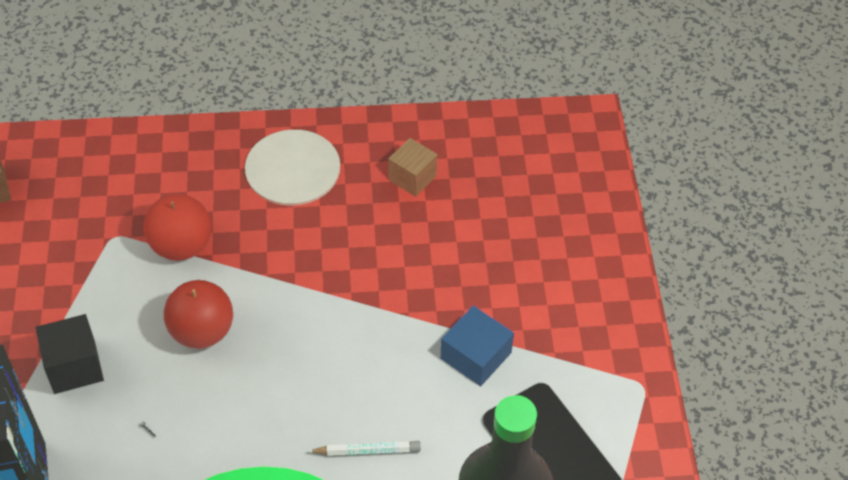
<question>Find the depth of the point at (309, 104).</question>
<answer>~2.82 m</answer>
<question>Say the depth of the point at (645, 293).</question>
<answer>~1.43 m</answer>
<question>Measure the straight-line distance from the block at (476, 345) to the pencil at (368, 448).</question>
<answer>~0.15 m</answer>
